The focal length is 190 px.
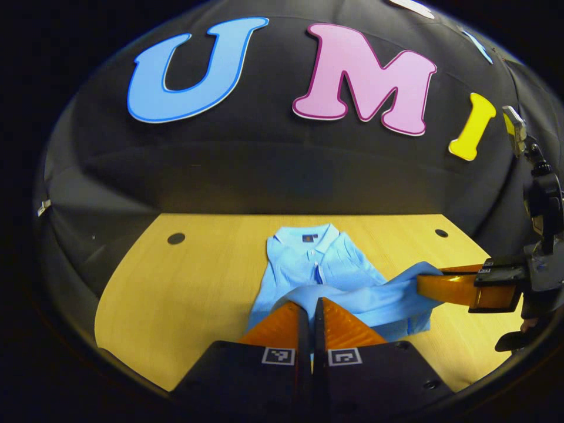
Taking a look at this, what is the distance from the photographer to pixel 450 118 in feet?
0.95

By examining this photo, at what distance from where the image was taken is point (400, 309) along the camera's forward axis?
0.443 ft

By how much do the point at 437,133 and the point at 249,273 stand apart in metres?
0.60

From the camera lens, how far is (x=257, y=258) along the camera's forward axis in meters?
0.38

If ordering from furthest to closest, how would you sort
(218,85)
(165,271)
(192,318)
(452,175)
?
(452,175)
(165,271)
(218,85)
(192,318)

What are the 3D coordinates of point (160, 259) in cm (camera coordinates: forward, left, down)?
(36.1, 28.9, 12.1)

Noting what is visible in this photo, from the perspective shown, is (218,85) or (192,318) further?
(218,85)

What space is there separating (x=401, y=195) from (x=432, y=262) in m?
0.25

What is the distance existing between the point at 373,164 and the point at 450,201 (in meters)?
0.41

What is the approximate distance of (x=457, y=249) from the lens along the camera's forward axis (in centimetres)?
35.3

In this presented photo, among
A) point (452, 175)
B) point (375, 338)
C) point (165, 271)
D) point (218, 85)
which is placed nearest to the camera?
point (375, 338)

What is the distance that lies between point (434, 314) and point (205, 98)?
65.1cm

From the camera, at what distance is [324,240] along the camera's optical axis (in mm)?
422

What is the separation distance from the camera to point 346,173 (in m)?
0.44

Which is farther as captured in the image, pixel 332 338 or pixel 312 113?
pixel 312 113

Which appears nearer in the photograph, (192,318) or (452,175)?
(192,318)

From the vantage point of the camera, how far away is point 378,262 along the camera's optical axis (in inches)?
14.01

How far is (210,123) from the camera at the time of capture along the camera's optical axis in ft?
1.11

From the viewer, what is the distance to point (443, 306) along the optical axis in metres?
0.21

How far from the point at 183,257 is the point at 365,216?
519 mm

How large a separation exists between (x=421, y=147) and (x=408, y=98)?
160mm

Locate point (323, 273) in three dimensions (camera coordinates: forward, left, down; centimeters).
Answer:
(34.1, -7.8, 13.8)

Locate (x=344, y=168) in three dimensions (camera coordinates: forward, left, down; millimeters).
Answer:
(427, -149, -119)
